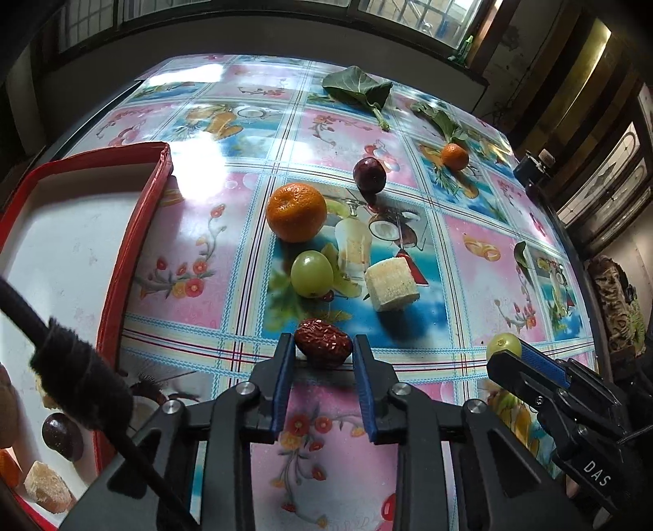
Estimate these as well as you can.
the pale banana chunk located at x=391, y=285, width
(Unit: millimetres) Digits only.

28

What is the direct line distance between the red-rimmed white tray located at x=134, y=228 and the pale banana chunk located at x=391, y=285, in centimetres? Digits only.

14.7

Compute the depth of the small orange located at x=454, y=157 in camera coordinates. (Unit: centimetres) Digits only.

25.2

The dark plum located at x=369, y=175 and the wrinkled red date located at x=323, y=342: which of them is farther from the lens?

dark plum

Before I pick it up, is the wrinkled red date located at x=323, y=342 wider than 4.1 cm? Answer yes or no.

no

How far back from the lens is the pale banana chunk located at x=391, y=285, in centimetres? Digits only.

13.5

